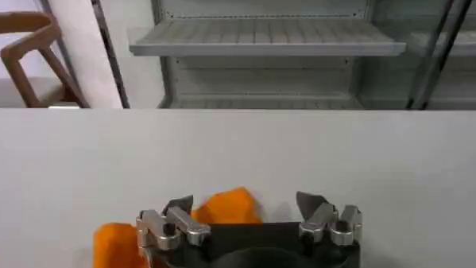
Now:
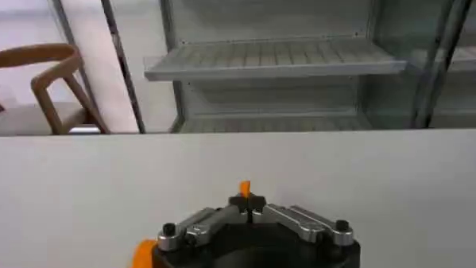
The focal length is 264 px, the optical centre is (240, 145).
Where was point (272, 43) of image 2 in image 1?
[267, 20]
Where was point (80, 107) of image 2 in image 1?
[59, 83]
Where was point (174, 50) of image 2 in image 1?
[161, 24]
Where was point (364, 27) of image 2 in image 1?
[362, 7]
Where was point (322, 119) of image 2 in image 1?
[314, 103]
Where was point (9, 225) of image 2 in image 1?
out of view
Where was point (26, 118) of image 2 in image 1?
out of view
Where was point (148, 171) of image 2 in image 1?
[132, 151]
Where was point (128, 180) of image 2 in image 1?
[109, 162]
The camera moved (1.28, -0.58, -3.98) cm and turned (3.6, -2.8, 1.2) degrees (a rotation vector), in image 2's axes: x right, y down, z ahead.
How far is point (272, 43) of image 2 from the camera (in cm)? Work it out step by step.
Match in image 1: (267, 20)
Lens distortion: small
With the camera's turn undone = (267, 20) rotated by (-3.6, 2.8, -1.2) degrees = (277, 38)
Disparity in x = 277 − 272 = 5 px, too small to triangulate
Depth by eye ≈ 115.4 cm
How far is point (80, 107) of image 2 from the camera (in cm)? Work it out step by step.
Match in image 1: (59, 83)
Lens distortion: small
With the camera's turn undone = (59, 83) rotated by (-3.6, 2.8, -1.2) degrees = (78, 105)
Disparity in x = 78 − 80 = -2 px, too small to triangulate
Depth by eye ≈ 134.7 cm
